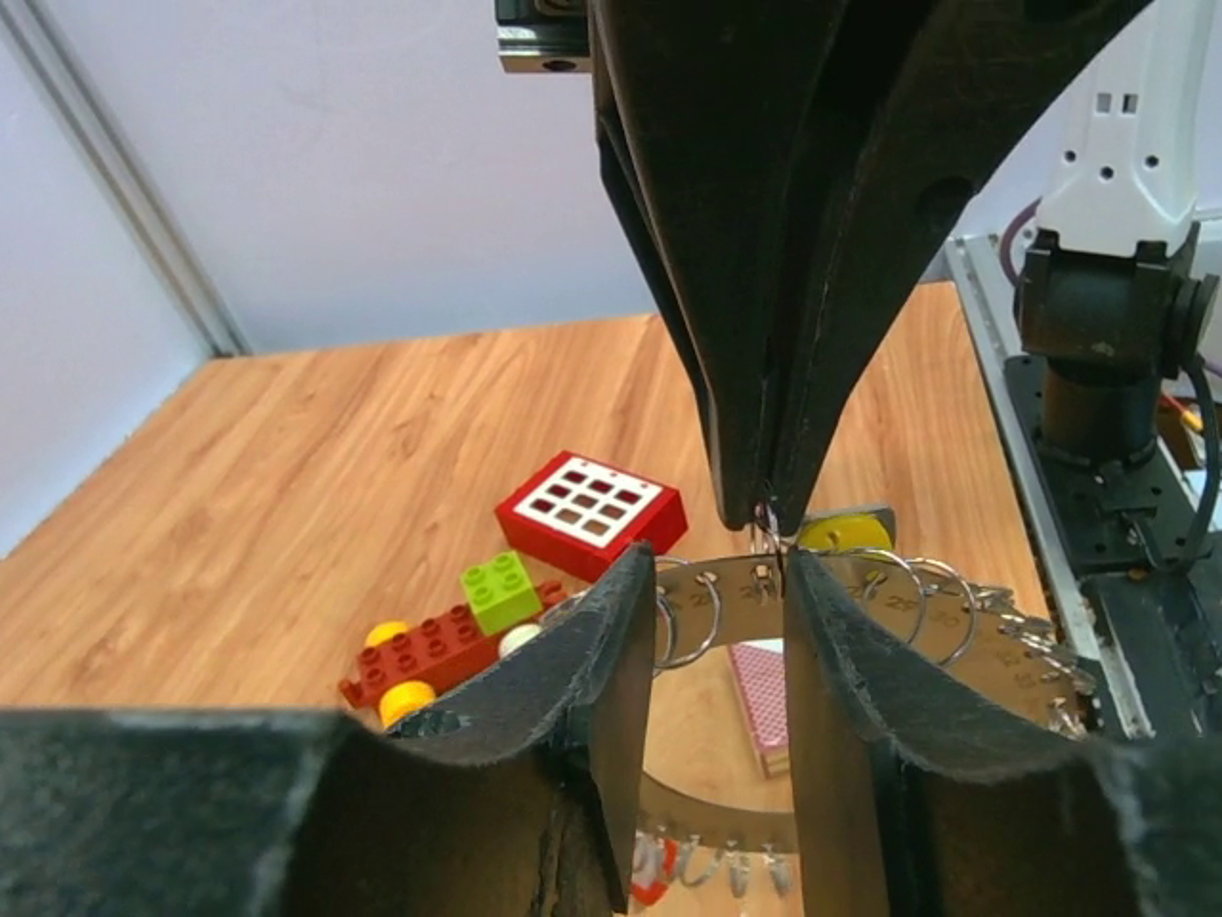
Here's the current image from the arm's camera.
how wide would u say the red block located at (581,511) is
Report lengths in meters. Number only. 0.070
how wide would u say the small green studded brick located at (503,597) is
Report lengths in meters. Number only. 0.032
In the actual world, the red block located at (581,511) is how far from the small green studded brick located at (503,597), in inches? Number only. 3.1
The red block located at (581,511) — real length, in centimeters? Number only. 10.0
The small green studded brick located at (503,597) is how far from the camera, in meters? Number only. 0.419
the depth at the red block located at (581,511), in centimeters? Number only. 48.0
